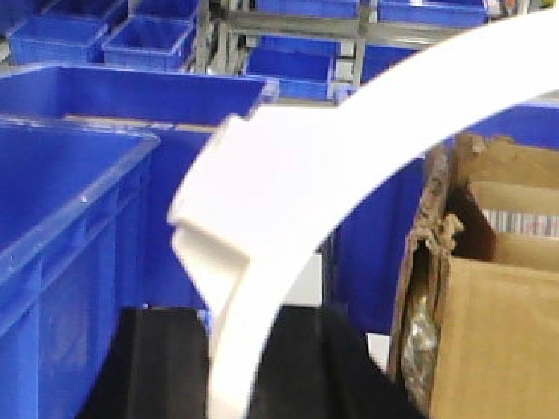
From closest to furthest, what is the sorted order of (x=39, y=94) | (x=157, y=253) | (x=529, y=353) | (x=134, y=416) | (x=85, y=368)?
1. (x=134, y=416)
2. (x=529, y=353)
3. (x=85, y=368)
4. (x=157, y=253)
5. (x=39, y=94)

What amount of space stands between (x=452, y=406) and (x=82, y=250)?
0.215 metres

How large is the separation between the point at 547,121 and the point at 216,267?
87.6cm

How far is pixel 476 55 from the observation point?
104mm

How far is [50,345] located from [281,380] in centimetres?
32.4

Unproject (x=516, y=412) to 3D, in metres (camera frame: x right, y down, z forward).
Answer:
(0.101, 0.087, 0.338)

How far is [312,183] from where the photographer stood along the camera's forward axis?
0.329 feet

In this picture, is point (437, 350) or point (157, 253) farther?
point (157, 253)

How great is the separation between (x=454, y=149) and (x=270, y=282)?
48.0 centimetres

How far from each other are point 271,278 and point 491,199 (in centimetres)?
48.3

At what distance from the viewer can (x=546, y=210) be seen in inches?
21.78

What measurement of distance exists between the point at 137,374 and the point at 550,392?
10.89 inches

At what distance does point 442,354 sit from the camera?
1.223 ft

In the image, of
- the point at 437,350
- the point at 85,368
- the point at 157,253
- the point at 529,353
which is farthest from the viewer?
the point at 157,253

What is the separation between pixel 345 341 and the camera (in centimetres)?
10.5

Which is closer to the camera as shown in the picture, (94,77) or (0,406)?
(0,406)

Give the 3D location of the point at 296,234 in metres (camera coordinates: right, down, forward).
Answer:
(0.002, 0.003, 0.099)

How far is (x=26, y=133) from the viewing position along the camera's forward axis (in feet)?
1.998

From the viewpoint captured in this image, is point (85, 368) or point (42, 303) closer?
point (42, 303)

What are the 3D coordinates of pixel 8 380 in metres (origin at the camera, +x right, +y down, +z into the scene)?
(-0.124, 0.078, 0.340)

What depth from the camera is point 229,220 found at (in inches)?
3.93

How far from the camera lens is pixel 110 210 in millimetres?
482

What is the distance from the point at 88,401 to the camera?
0.091 meters
